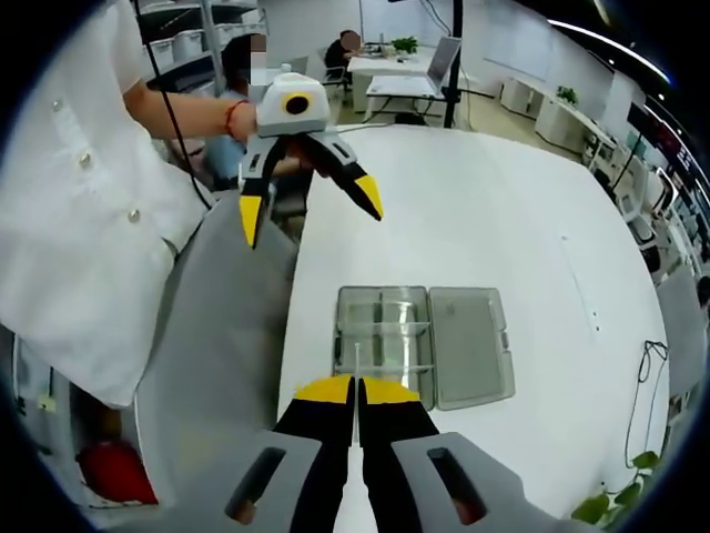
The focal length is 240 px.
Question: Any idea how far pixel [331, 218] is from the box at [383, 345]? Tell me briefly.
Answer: About 25 cm apart.

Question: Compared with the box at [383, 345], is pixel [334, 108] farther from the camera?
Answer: Yes.

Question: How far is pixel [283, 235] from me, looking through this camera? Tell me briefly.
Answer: Roughly 38 cm.

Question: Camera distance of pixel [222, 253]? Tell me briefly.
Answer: Close to 27 cm.

